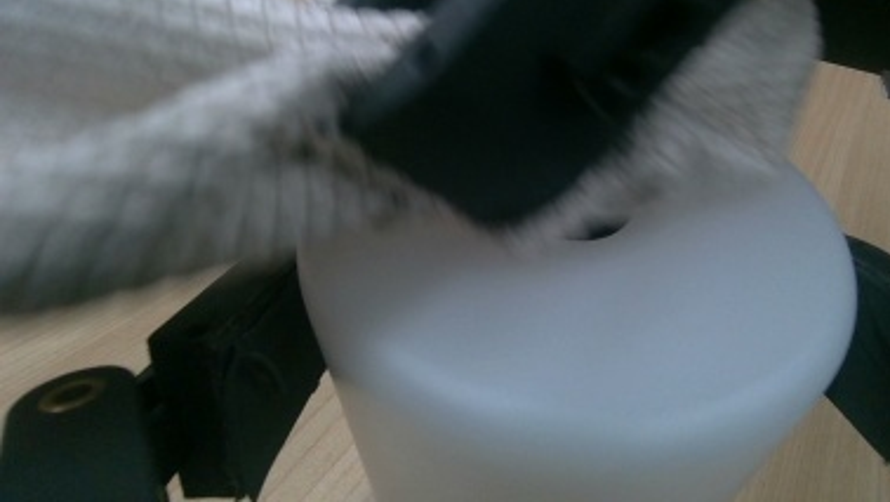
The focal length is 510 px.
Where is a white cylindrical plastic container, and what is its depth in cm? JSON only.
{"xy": [594, 371], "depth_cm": 5.0}
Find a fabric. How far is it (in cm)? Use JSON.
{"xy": [182, 168], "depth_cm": 4.8}
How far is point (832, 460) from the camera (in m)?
0.170
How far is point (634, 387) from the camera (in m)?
0.049
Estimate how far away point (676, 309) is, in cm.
5.5
